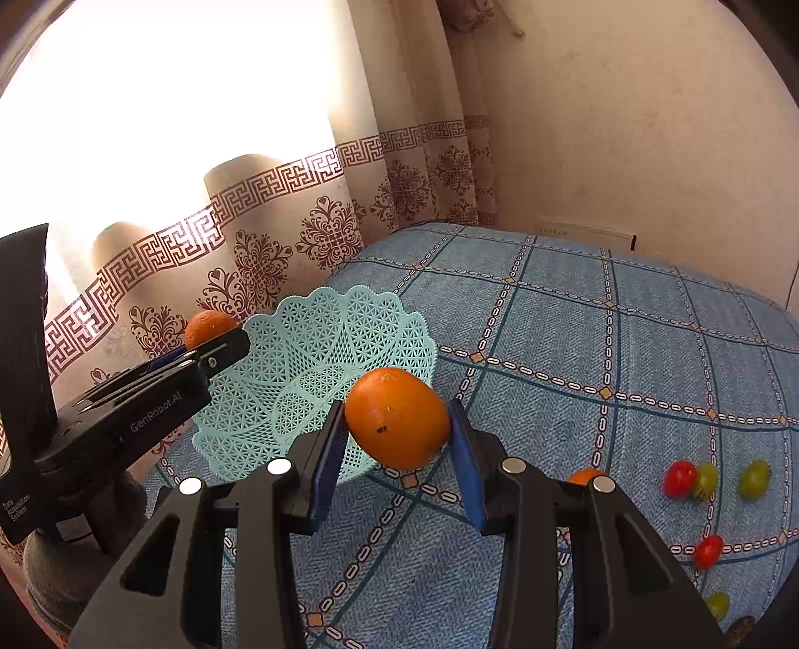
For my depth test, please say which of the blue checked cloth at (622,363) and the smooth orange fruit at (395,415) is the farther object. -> The blue checked cloth.
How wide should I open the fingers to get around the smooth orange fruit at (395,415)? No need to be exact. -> 39 mm.
